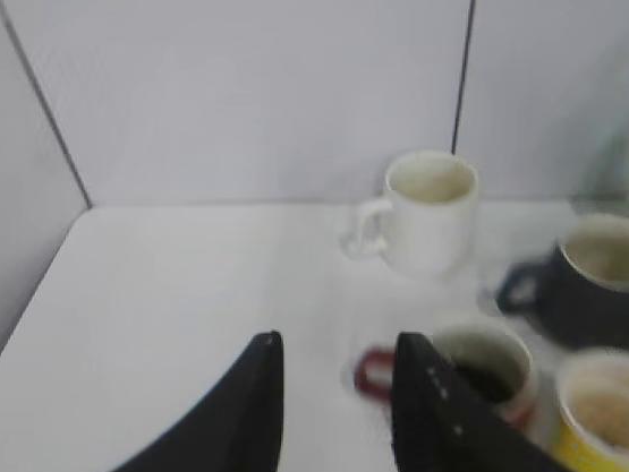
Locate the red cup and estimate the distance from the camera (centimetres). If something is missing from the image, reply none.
(485, 365), 39.0 cm

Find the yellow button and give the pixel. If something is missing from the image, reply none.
none

